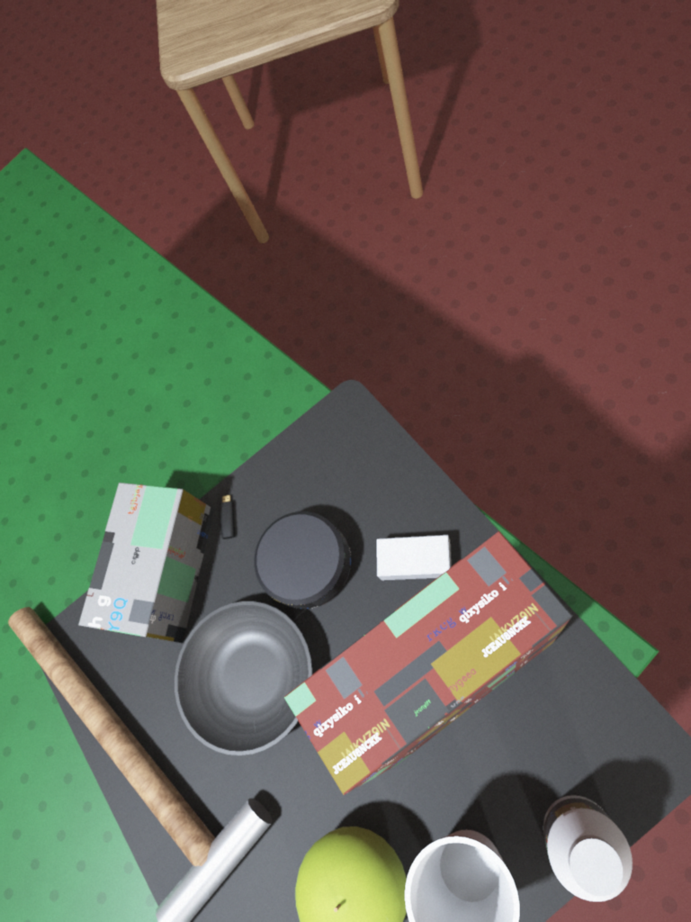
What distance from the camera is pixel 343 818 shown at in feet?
1.758

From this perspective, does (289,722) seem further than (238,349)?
No

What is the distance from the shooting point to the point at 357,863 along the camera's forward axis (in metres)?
0.461

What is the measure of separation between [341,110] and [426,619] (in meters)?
1.622

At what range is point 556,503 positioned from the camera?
1.210m

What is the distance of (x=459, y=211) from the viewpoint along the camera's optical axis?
1.481 metres

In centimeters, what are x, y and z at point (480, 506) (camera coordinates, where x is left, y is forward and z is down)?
(-25.7, 124.1, 8.6)

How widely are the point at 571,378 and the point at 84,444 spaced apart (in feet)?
3.068

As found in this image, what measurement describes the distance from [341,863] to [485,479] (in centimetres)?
87.6

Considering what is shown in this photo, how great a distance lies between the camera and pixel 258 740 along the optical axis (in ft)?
1.816

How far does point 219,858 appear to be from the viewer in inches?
20.58

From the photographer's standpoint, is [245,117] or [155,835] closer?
[155,835]

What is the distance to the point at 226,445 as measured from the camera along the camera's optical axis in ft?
2.237

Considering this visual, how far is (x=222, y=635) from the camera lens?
1.972 feet

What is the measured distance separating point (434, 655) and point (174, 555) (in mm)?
297

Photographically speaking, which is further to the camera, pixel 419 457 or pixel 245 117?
pixel 245 117

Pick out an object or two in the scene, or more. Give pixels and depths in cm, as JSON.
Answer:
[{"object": "box", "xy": [427, 663], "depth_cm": 37.6}, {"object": "can", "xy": [302, 560], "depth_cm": 58.2}]

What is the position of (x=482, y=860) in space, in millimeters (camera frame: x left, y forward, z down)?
(-105, 500, 305)
